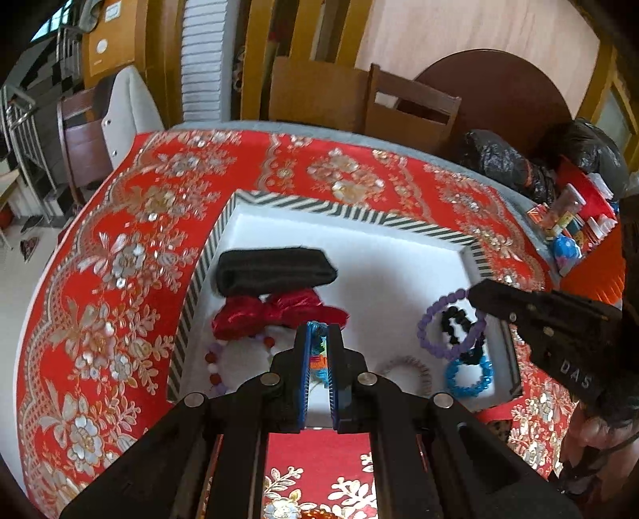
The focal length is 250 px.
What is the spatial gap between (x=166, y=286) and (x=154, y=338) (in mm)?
57

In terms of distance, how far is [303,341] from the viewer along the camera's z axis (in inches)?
4.11

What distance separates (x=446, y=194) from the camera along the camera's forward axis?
0.432 metres

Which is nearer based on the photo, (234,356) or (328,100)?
(234,356)

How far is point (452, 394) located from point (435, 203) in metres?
0.329

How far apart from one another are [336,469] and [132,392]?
0.185 meters

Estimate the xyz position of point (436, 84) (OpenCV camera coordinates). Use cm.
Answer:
(50.7, -80.2, 76.0)

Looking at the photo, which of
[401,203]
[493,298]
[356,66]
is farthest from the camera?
[356,66]

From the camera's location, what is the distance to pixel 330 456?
15.5cm

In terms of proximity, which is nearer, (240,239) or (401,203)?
(240,239)

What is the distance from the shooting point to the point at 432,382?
0.204m

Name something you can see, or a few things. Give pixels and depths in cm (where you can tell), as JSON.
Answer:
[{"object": "striped tray", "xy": [347, 213], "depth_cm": 28.4}, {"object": "blue bead bracelet", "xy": [467, 375]}, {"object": "red floral tablecloth", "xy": [119, 260], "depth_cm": 21.9}, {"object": "red-and-white bead bracelet", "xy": [213, 369]}, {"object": "red bow", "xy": [276, 311], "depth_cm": 19.9}, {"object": "black folded band", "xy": [276, 269]}]

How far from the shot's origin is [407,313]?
0.247 metres

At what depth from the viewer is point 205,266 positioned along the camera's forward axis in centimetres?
20.9

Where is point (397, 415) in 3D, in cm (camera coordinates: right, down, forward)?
(2.3, 4.3, 6.0)

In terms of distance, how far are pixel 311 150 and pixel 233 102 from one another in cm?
83.9

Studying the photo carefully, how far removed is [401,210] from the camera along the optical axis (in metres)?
0.361

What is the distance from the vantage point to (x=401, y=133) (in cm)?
79.3
